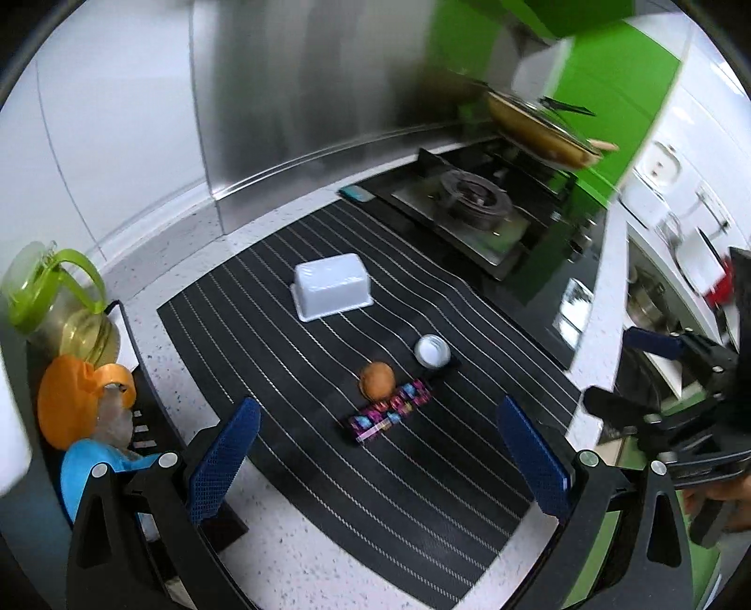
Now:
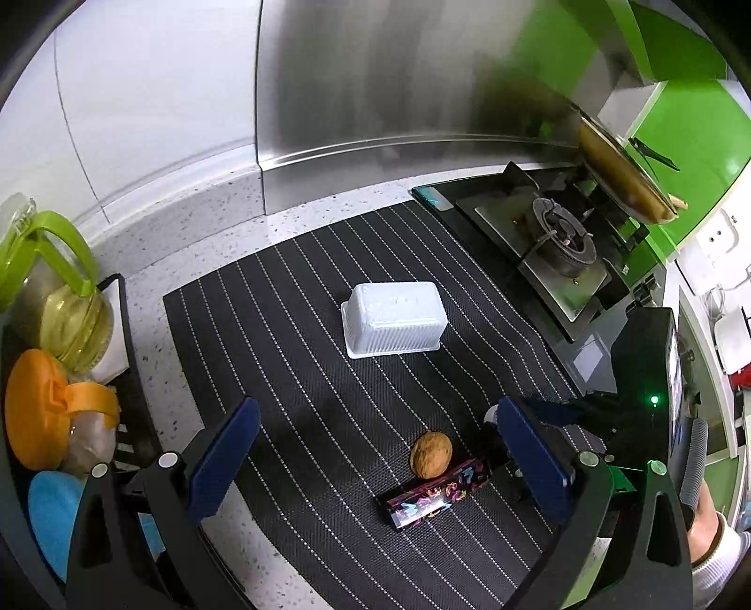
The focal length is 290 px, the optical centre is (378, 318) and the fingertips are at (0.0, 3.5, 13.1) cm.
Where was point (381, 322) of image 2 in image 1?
[317, 286]
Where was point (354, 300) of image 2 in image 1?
[297, 277]
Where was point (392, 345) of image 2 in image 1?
[332, 305]
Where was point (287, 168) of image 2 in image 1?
[236, 195]
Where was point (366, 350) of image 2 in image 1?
[313, 313]
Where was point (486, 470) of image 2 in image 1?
[424, 385]
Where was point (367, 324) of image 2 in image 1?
[307, 290]
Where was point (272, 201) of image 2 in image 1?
[228, 223]
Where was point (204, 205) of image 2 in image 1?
[177, 235]
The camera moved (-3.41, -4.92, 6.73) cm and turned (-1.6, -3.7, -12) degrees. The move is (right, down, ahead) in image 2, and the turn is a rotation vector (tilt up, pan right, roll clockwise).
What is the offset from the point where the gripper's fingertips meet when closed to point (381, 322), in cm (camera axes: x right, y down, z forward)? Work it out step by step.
Match in image 1: (317, 286)
Lens distortion: small
With the camera's turn undone = (317, 286) rotated by (1.6, 3.7, 12) degrees = (345, 268)
Shift in y = 268 − 322 = -54 px
Pixels from centre = 268 − 318 = -50 px
Depth = (focal length × move down − pixels from centre × move ahead) / shift = (290 × (-4.92) − (-50) × 6.73) / (-54) = (-1426.8 − (-336.5)) / (-54) = -1090.3 / (-54) = 20.2 cm
Right of the camera = (x − centre x) × depth / focal length = (381 − 378) × 20.2 / 290 = 0.2 cm
Down from the camera = (y − centre y) × depth / focal length = (322 − 318) × 20.2 / 290 = 0.3 cm
From the fingertips = (right, down, depth) − fingertips = (0.2, 0.3, 20.2) − (0.0, 3.5, 13.1) = (0.2, -3.2, 7.1) cm
Would the fingertips close on that exact spot? no
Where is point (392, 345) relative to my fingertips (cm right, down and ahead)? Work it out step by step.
Match in image 1: (332, 305)
Lens distortion: small
With the camera's turn undone = (332, 305) rotated by (1.6, 3.7, 12) degrees = (355, 290)
Shift in y = 290 − 345 = -55 px
Pixels from centre = 290 − 318 = -28 px
Depth = (focal length × move down − pixels from centre × move ahead) / shift = (290 × (-4.92) − (-28) × 6.73) / (-55) = (-1426.8 − (-188.44)) / (-55) = -1238.36 / (-55) = 22.5 cm
Right of the camera = (x − centre x) × depth / focal length = (392 − 378) × 22.5 / 290 = 1.1 cm
Down from the camera = (y − centre y) × depth / focal length = (345 − 318) × 22.5 / 290 = 2.1 cm
From the fingertips = (right, down, depth) − fingertips = (1.1, 2.1, 22.5) − (0.0, 3.5, 13.1) = (1.1, -1.4, 9.4) cm
Would the fingertips close on that exact spot? no
